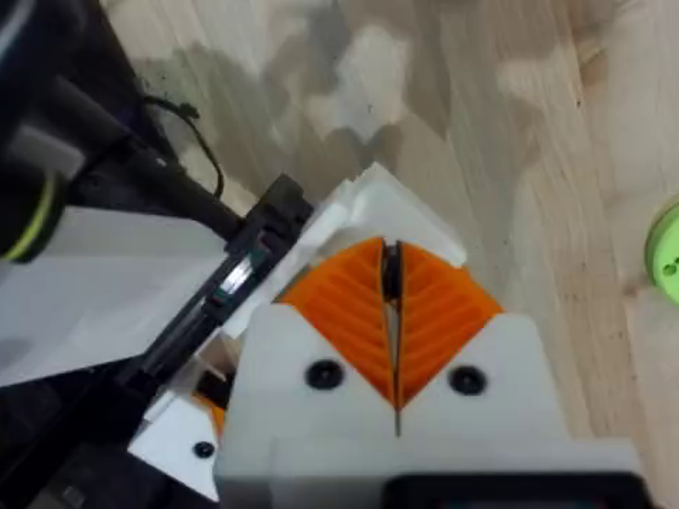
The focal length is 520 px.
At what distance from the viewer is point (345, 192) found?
0.633ft

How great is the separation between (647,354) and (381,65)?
1.006 ft

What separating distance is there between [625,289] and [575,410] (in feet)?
0.394

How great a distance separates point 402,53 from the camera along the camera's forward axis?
1.107 ft

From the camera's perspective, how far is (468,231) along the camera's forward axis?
0.379 m

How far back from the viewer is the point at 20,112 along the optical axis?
84 mm

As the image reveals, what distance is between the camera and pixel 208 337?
21.3cm

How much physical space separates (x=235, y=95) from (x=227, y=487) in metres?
0.302

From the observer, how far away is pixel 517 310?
398 mm

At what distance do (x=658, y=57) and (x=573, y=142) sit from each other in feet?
0.237

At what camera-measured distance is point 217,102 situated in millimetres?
371

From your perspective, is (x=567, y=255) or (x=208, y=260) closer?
(x=208, y=260)

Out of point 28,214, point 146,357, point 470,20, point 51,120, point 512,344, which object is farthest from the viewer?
point 470,20

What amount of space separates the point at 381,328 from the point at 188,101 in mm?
275

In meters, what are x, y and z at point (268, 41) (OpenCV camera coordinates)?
(-0.047, -0.142, 0.349)

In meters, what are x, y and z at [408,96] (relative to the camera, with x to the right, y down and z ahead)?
(0.047, -0.107, 0.347)

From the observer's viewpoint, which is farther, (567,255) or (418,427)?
(567,255)

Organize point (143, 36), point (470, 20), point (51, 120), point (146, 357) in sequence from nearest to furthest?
point (51, 120) < point (146, 357) < point (470, 20) < point (143, 36)

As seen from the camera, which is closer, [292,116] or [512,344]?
[512,344]

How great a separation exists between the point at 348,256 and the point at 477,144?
0.690 feet

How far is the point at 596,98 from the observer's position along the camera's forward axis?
32.8 centimetres

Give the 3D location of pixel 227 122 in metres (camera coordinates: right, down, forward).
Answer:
(-0.079, -0.094, 0.375)

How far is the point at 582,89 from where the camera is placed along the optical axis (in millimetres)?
327
